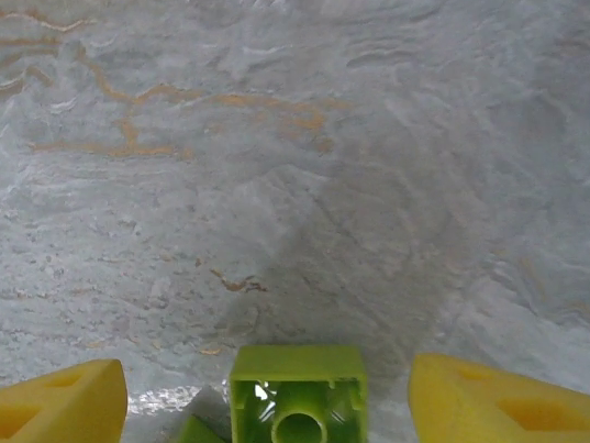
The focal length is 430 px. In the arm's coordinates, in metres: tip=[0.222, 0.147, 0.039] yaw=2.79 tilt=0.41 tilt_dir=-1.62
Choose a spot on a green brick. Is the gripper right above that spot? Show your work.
Green brick: at (298, 412)
Spot straight below the gripper: (273, 358)
Error right in the image ≈ 0.006 m
Error up in the image ≈ -0.012 m
Image right, in the arm's axes = (cos(yaw), sin(yaw)) = (cos(2.79), sin(2.79)) = (-0.939, 0.344)
Image up, in the arm's axes = (-sin(yaw), cos(yaw)) = (-0.344, -0.939)
Move = error right × image right + error up × image up = 0.006 × (-0.939, 0.344) + (-0.012) × (-0.344, -0.939) = (-0.002, 0.013) m
New position = tip + move = (0.222, 0.147) + (-0.002, 0.013) = (0.220, 0.160) m
Distance to move = √((-0.002)² + 0.013²) = 0.013 m
Lined up (within 0.02 m)? 0.013 < 0.02, so yes
